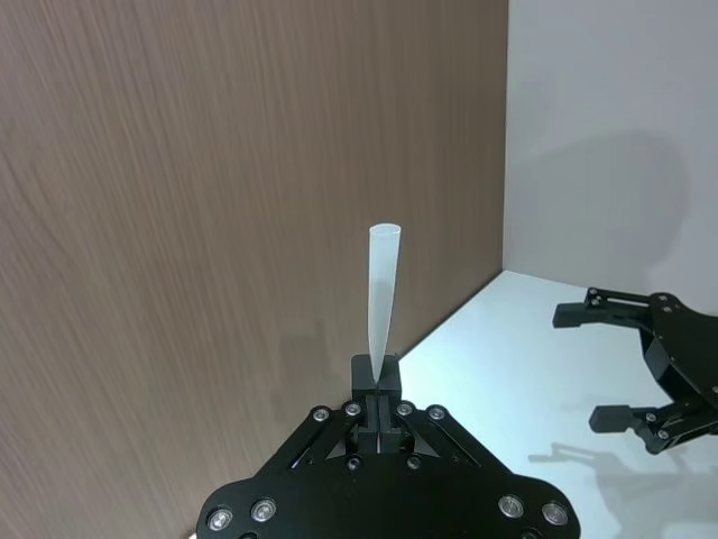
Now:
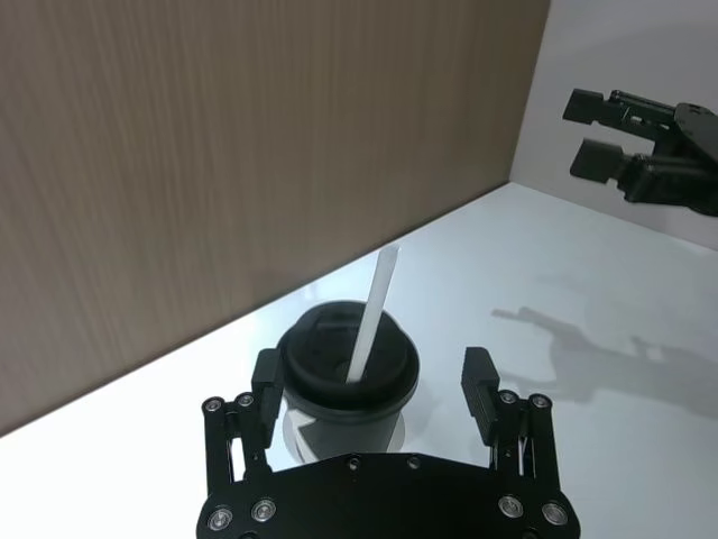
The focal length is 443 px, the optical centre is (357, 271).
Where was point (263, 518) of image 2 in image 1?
on the gripper
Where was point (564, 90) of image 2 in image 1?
[534, 193]
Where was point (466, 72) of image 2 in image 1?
[443, 200]
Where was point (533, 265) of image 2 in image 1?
[535, 357]
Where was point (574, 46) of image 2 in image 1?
[533, 159]
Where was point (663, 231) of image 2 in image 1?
hidden
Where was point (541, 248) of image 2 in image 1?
[541, 338]
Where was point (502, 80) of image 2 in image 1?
[477, 194]
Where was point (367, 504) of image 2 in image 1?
on the gripper
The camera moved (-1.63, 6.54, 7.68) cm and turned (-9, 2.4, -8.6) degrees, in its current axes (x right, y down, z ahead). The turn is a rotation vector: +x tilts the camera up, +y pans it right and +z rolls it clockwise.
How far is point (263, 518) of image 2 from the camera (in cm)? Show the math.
In image 1: it moves with the camera, so can't triangulate
Estimated depth ~ 10.6 cm
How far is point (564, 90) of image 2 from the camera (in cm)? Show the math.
In image 1: (534, 193)
Lens distortion: small
Without the rotation = (534, 193) rotated by (9, -2.4, 8.6) degrees = (534, 148)
Disparity in y = 148 - 90 = 58 px
Pixels from centre = 148 - 271 = -123 px
Depth = (focal length * move down - pixels from centre * move ahead) / disparity = (443 * 6.54 - (-123) * 7.68) / 58 = (2897.22 - (-944.64)) / 58 = 3841.86 / 58 = 66.2 cm
